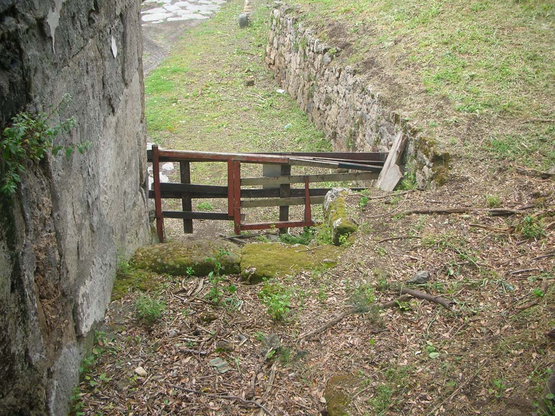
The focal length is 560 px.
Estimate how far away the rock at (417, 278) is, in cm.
473.0
